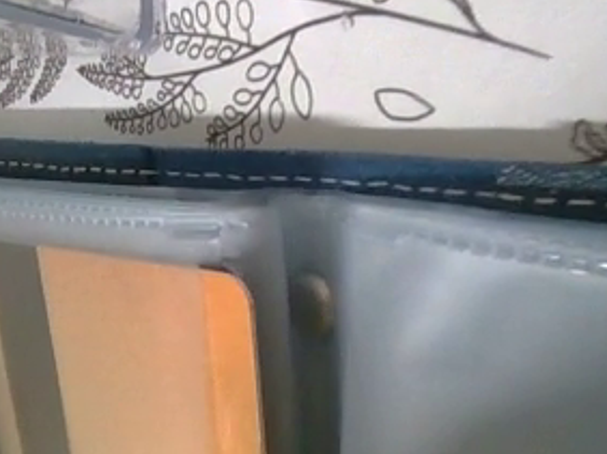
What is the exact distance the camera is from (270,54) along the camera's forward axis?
0.312 ft

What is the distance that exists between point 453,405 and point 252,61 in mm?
44

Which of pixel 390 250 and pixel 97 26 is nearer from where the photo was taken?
pixel 390 250

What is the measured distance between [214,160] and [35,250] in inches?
1.02

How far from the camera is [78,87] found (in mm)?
115

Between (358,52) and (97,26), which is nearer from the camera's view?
(358,52)

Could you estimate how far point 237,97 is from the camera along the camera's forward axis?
0.323ft

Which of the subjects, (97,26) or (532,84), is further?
(97,26)

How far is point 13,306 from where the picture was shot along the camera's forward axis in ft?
0.36

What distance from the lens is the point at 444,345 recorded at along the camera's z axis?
8.2 cm

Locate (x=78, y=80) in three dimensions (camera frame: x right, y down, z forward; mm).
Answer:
(-30, -20, 115)

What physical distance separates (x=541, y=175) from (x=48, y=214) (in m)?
0.06

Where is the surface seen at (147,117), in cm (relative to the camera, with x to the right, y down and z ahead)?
(-2.0, -1.4, 10.8)

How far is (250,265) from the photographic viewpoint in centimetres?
8.7

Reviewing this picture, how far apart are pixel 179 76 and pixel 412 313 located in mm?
42

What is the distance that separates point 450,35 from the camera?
8.2 centimetres

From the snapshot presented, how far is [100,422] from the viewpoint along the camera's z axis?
0.338 feet

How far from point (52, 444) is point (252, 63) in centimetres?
5.7

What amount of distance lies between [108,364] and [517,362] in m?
0.05

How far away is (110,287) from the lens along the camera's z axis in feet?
0.32

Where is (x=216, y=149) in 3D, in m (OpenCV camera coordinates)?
(-0.010, -0.009, 0.101)
